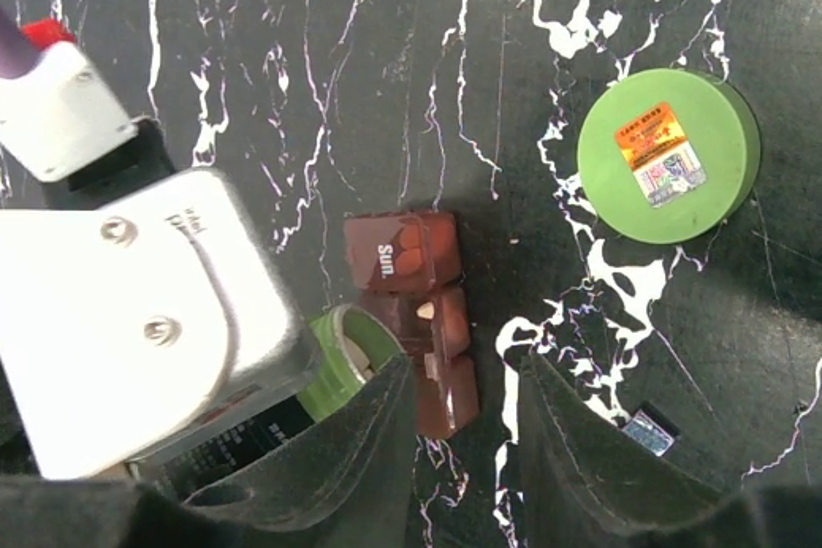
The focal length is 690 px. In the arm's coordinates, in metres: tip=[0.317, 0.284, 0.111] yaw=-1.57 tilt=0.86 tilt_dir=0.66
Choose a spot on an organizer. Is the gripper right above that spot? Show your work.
Organizer: pixel (411, 314)
Where the gripper would land: (633, 283)
Offset right in the image ≈ -0.078 m
Offset up in the image ≈ -0.018 m
Image right, in the arm's axes = (cos(yaw), sin(yaw)) = (cos(-1.57), sin(-1.57)) = (0.001, -1.000)
Image up, in the arm's axes = (-sin(yaw), cos(yaw)) = (1.000, 0.001)
Move = offset right × image right + offset up × image up = -0.078 × (0.001, -1.000) + (-0.018) × (1.000, 0.001) = (-0.018, 0.078) m
New position = tip + move = (0.317, 0.284) + (-0.018, 0.078) = (0.299, 0.362) m
Length of the move = √((-0.018)² + 0.078²) = 0.080 m
Lined up (within 0.02 m)? 0.080 ≥ 0.02, so no
